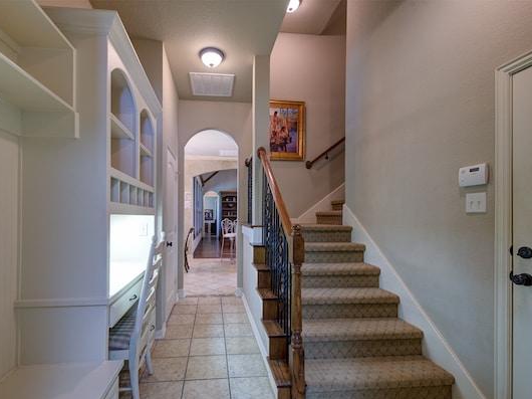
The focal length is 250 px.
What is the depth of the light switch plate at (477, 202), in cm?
155.4
